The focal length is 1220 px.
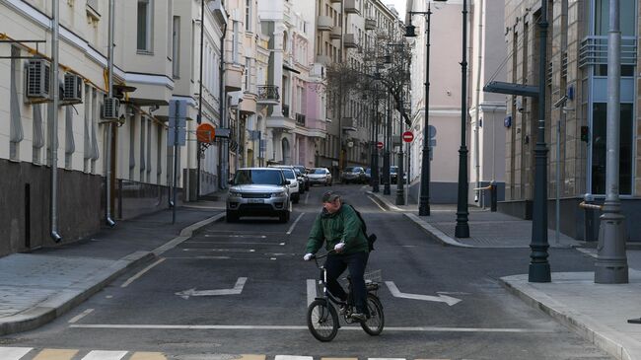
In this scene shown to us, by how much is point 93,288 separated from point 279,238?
13308mm

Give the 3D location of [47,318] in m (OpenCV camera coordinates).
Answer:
(-3.16, 1.60, 14.09)

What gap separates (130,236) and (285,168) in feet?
101

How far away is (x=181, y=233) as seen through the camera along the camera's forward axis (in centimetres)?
3025

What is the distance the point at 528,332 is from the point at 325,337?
101 inches

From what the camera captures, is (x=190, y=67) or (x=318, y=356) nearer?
(x=318, y=356)

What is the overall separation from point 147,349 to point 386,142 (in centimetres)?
6047

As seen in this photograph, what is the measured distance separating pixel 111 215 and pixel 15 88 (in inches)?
440

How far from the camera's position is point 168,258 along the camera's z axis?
2352 cm

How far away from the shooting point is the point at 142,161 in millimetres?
38344

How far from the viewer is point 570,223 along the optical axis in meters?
29.6

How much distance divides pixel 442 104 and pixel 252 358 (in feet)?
151

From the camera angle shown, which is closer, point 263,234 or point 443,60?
point 263,234

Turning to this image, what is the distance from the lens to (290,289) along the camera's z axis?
18.4 metres

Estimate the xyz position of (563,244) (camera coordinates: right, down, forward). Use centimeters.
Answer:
(555, 146, 2777)

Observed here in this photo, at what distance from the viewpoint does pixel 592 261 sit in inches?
950

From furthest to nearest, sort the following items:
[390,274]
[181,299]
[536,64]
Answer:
[536,64], [390,274], [181,299]

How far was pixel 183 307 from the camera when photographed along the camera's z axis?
52.7ft

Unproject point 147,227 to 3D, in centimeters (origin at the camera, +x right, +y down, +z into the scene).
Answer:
(-447, 122, 3144)

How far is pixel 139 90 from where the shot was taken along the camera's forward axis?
3422 centimetres

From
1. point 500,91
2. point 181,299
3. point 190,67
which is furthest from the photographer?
point 190,67

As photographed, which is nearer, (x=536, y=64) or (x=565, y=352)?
(x=565, y=352)

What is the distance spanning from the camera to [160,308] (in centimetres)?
1592
